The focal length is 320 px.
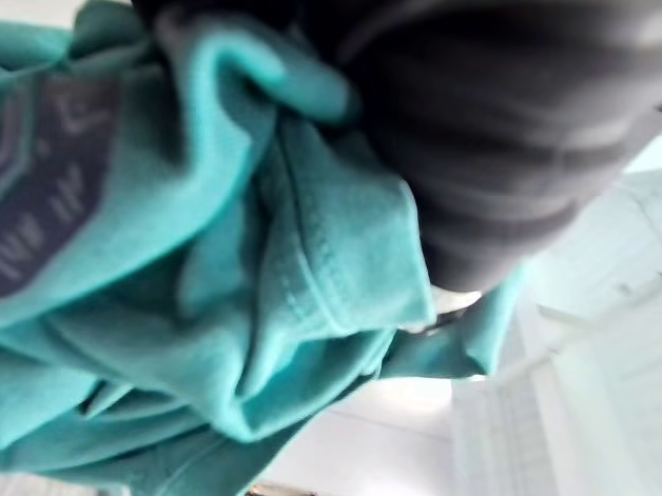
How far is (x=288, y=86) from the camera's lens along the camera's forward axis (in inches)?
2.30

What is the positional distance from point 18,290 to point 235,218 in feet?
0.137

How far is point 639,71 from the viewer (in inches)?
1.75

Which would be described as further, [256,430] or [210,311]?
[256,430]

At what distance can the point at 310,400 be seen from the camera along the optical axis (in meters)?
0.086

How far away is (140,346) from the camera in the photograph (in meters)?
0.066

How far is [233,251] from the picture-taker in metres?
0.065

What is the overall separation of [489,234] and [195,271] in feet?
0.202

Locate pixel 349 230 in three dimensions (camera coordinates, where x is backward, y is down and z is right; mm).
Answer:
(-62, -3, 4)

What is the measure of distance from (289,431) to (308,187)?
82 mm

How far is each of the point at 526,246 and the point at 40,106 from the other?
0.315ft

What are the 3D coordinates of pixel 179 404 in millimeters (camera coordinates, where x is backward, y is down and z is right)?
(-89, 44, -42)

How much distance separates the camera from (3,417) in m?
0.074

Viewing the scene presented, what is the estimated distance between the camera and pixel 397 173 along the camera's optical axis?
64mm

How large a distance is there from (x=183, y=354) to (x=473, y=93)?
72mm

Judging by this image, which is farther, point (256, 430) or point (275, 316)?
point (256, 430)

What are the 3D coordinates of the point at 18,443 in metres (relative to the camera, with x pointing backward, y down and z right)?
(-0.091, 0.056, -0.089)

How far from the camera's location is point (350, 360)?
84 mm

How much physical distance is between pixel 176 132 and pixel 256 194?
0.017 m

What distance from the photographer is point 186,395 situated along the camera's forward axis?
7.1 centimetres
